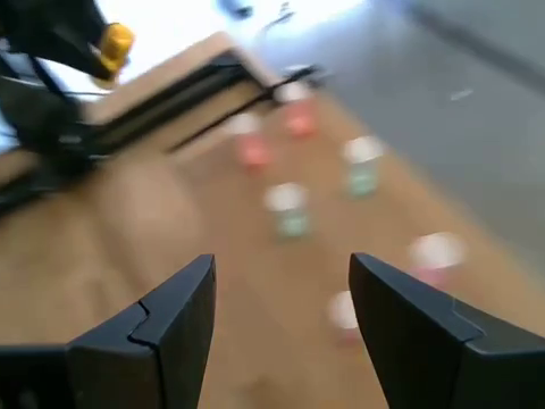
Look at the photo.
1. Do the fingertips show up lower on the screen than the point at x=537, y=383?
no
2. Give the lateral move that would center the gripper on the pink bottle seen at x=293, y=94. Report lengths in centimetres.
2.9 centimetres to the right
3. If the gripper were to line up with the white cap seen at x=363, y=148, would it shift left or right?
right
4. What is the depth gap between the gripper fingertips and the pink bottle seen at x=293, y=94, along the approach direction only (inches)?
about 11.6 inches
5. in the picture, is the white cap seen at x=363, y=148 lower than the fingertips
no
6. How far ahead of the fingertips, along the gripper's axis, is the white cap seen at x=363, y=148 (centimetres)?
about 22.1 centimetres
